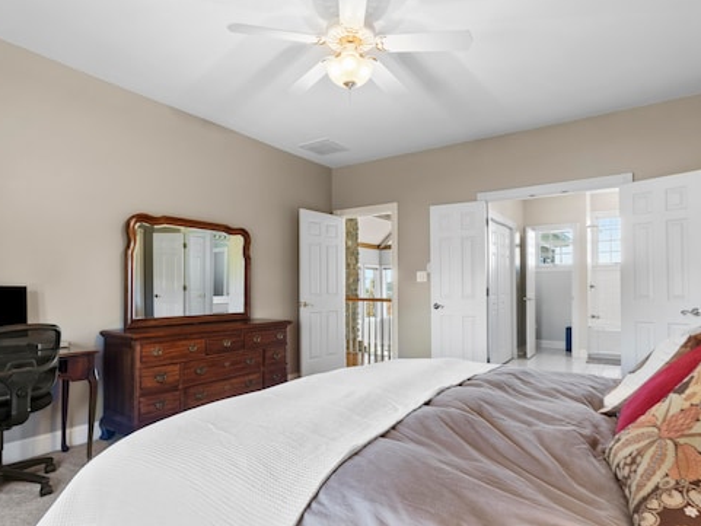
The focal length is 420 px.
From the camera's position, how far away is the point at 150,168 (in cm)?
370

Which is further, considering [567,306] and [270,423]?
[567,306]

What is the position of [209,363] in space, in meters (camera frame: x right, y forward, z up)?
(-1.14, 3.41, -0.82)

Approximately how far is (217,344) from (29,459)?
140cm

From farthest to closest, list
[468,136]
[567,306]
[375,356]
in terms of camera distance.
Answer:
[567,306] > [375,356] > [468,136]

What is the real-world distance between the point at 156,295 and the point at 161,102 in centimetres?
168

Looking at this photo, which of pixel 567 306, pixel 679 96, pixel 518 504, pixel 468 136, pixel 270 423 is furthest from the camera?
pixel 567 306

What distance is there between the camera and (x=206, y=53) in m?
2.97

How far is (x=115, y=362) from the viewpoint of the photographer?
10.4 feet

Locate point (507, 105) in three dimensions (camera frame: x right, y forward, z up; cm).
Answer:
(139, 380, 139)

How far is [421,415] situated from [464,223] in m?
3.60

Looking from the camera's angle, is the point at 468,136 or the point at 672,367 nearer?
the point at 672,367

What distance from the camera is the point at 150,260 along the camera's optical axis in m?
3.63

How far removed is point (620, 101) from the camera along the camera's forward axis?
12.2 ft

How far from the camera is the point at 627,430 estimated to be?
3.52 feet

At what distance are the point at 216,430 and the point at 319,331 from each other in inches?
152

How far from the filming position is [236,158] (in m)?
4.45

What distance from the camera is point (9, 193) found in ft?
9.47

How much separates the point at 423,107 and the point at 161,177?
94.4 inches

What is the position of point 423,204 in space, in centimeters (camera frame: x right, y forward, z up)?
(86, 505, 68)

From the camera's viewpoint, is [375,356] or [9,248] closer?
[9,248]

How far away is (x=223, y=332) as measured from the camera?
3.54 m

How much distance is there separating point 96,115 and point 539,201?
6.44 m
